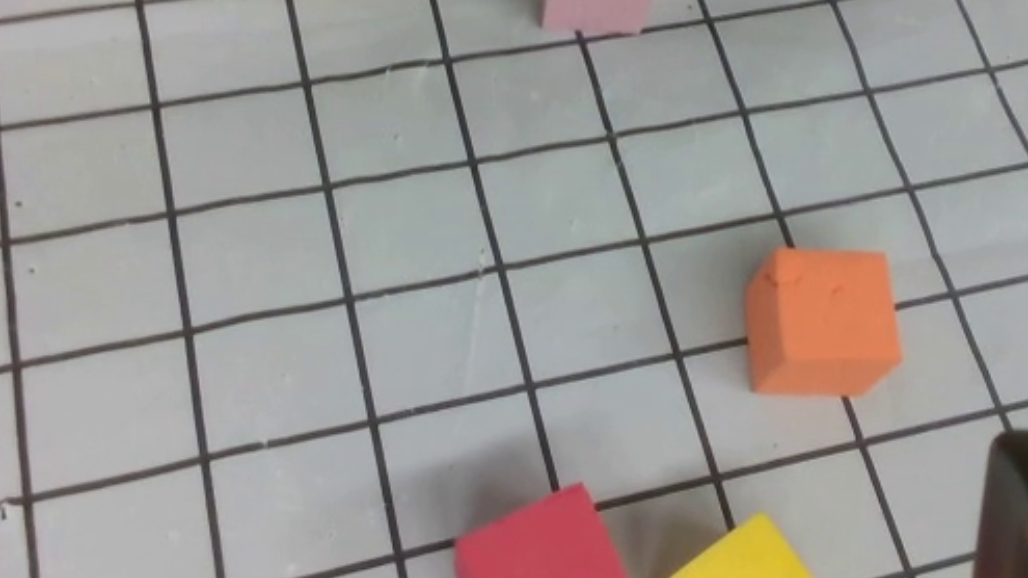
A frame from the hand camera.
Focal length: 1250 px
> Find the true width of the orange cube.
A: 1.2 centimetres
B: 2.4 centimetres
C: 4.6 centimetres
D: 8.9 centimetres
C
